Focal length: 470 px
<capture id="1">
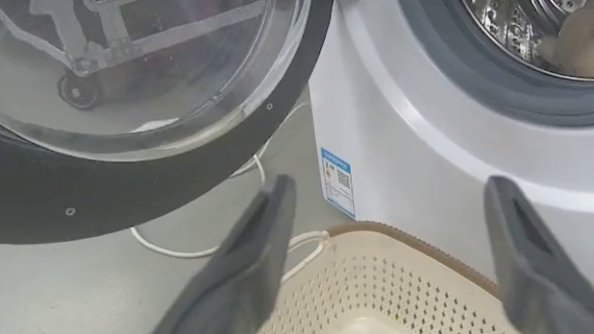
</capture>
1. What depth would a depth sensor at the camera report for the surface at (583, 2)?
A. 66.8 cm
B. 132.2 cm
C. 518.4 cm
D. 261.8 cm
A
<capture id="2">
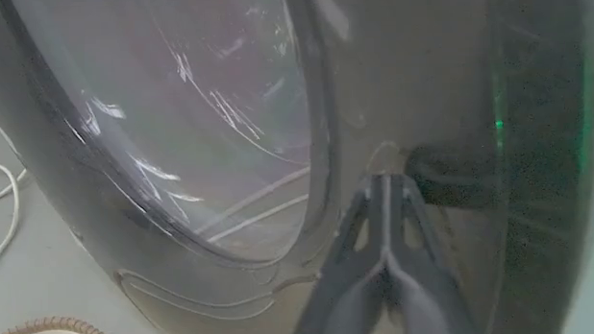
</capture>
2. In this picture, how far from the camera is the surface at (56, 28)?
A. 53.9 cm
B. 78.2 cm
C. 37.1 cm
C
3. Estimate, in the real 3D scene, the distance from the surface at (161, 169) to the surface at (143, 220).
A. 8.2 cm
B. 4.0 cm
B
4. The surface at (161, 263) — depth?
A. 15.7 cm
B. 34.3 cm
B
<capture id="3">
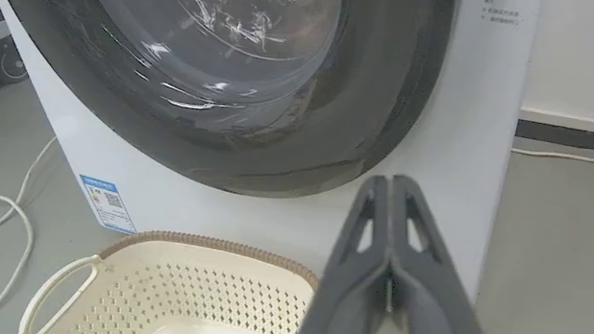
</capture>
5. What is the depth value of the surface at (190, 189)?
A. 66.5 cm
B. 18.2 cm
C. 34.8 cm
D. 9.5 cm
A
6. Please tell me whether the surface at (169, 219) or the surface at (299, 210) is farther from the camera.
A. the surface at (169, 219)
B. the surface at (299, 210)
A
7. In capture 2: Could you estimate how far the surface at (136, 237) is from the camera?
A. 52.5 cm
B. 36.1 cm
B
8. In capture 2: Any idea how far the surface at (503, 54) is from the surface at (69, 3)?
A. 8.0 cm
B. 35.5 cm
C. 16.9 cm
B
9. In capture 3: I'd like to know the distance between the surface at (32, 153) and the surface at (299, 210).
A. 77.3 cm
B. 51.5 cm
A
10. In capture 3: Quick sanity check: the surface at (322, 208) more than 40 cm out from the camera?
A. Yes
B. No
A
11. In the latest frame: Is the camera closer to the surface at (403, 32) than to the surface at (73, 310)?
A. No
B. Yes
B
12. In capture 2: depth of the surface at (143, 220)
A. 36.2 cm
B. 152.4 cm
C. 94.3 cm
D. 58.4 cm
A
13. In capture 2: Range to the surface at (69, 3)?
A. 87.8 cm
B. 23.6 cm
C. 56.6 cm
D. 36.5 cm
D
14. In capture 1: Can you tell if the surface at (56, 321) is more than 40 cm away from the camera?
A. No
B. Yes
B
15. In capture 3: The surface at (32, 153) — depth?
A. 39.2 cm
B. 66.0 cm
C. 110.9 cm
C
